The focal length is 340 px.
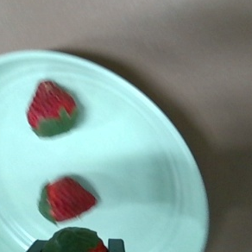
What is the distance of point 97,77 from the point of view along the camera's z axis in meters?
0.191

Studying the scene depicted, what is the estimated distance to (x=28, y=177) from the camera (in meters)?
0.250

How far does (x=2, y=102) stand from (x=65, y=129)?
0.180 feet

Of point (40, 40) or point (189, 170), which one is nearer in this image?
point (189, 170)

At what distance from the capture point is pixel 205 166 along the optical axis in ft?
0.683

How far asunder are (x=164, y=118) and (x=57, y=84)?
0.243ft

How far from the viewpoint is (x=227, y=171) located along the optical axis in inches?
8.07

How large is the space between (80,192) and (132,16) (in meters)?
0.120

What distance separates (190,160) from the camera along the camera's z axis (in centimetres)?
18.2

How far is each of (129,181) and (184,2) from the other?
0.375 ft

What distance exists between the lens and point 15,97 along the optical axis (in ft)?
0.731

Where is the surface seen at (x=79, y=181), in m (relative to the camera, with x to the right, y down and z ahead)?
(-0.034, 0.040, 0.237)

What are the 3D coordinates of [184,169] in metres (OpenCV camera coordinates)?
(0.033, 0.025, 0.191)

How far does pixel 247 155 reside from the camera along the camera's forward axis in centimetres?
19.8

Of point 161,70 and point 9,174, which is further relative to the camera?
point 9,174

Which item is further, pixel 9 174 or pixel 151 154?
pixel 9 174

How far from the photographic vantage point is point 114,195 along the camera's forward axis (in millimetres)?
231
